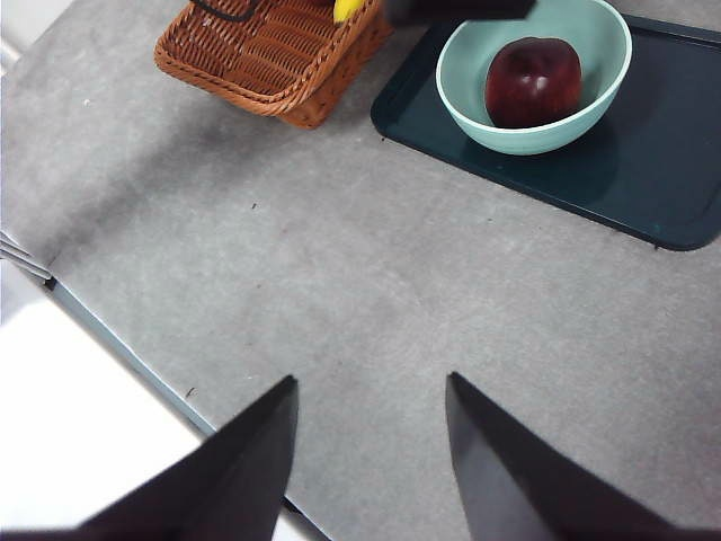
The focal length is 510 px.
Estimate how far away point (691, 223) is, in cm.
30.6
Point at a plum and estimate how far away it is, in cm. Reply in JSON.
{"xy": [534, 81], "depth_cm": 31.6}
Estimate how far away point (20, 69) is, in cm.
65.8
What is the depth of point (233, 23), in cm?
50.5
